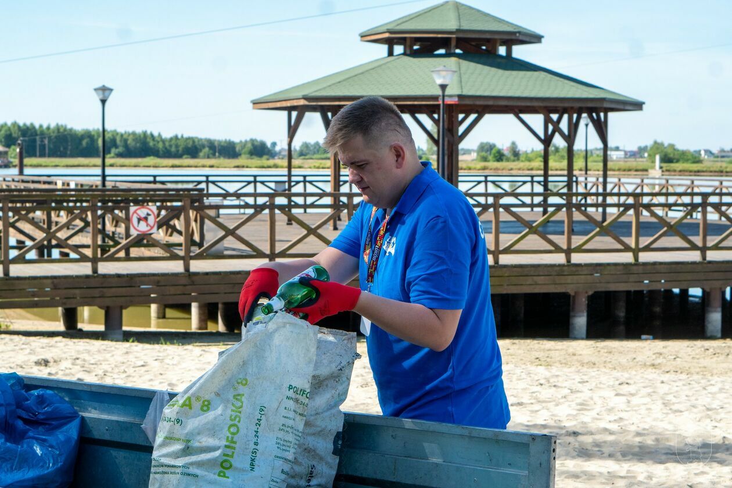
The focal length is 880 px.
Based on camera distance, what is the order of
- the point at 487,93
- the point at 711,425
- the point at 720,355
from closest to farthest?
the point at 711,425
the point at 720,355
the point at 487,93

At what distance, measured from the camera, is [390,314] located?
2.27 metres

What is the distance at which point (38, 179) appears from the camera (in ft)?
83.0

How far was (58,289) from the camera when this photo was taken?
10930mm

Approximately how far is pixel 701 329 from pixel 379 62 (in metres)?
9.10

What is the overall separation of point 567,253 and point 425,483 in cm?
1068

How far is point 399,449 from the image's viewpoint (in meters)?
2.60

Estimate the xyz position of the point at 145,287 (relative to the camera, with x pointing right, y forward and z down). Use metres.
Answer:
(-2.83, 11.30, 0.56)

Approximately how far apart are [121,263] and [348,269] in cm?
984

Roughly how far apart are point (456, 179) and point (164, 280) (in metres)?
7.35

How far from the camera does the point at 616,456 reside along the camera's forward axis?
5.54 meters

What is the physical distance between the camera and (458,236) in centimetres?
236

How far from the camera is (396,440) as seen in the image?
2.60 metres

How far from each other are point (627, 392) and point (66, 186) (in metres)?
18.6

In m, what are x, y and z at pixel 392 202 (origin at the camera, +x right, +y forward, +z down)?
(0.08, 2.56, -0.12)

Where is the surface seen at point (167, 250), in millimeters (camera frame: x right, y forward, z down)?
(-2709, 12008, 83)

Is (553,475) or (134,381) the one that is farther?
(134,381)

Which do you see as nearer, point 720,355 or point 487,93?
point 720,355

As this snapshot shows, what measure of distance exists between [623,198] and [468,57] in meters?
9.59

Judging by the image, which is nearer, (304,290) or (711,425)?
(304,290)

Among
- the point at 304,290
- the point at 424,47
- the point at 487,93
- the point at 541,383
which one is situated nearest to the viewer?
the point at 304,290

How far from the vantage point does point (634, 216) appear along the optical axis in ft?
43.2

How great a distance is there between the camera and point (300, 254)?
41.1 feet
